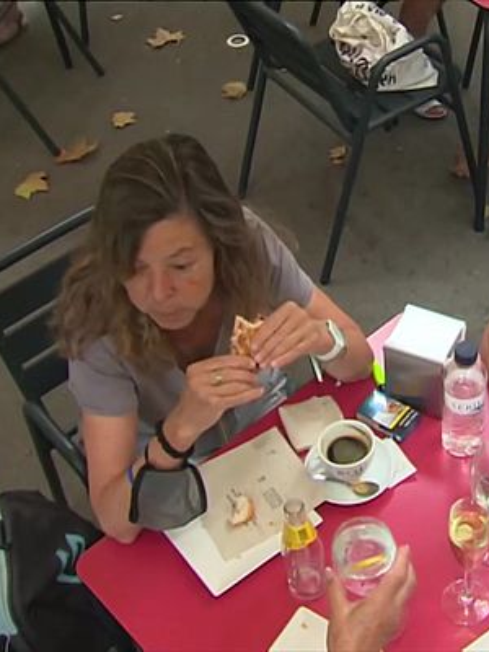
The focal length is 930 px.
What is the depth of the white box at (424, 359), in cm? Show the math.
Opposite edges: (433, 311), (404, 401)
True size: about 18.3 cm
Apparent size = sqrt((433 - 404)^2 + (401 - 311)^2) = 95 px
Distance = focal length * true size / apparent size = 930 * 18.3 / 95 = 179.1 cm
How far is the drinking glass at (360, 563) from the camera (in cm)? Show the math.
Opposite edges: (361, 517), (361, 597)
True size: about 13.7 cm
Apparent size = 597 - 517 = 80 px
Distance = focal length * true size / apparent size = 930 * 13.7 / 80 = 159.3 cm
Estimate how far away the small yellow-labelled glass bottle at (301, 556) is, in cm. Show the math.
Opposite edges: (296, 498), (311, 601)
True size: about 17.6 cm
Apparent size = sqrt((311 - 296)^2 + (601 - 498)^2) = 104 px
Distance = focal length * true size / apparent size = 930 * 17.6 / 104 = 157.4 cm
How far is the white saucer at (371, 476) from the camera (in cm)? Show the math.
Opposite edges: (308, 471), (395, 457)
True size: about 16.4 cm
Apparent size = sqrt((395 - 308)^2 + (471 - 457)^2) = 88 px
Distance = focal length * true size / apparent size = 930 * 16.4 / 88 = 173.3 cm
